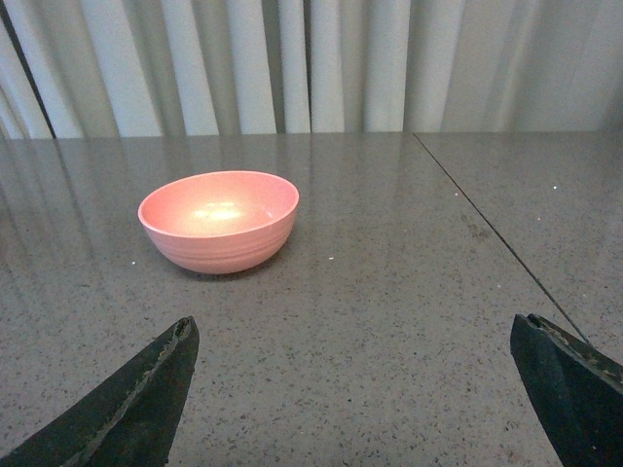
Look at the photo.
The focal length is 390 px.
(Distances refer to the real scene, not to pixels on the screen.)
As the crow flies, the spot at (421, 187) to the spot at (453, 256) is 0.164 meters.
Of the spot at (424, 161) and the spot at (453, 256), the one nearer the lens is the spot at (453, 256).
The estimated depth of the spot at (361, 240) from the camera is 0.376 meters.
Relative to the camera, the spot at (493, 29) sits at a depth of 0.657 meters.
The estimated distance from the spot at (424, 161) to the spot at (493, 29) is 0.295 meters.
